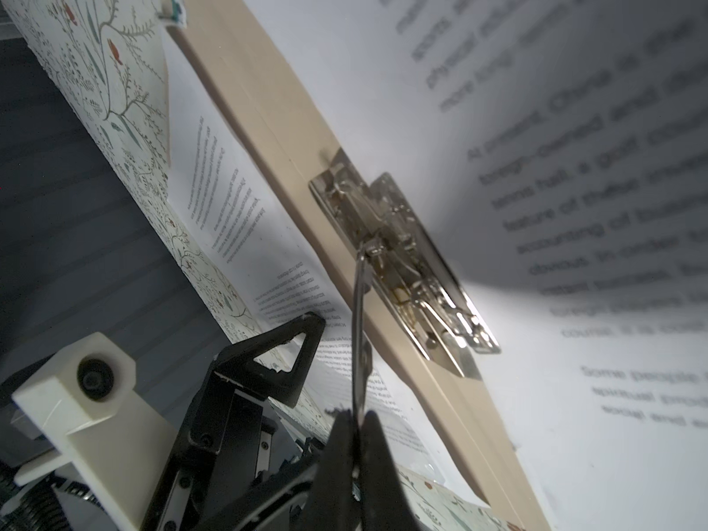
Which one is closer to the lens, pixel 612,139 or pixel 192,473, in this image? pixel 612,139
Pixel 106,178: how much farther than pixel 584,313 (mm)? 445 millimeters
depth check: pixel 433,419 vs pixel 182,377, which is farther pixel 182,377
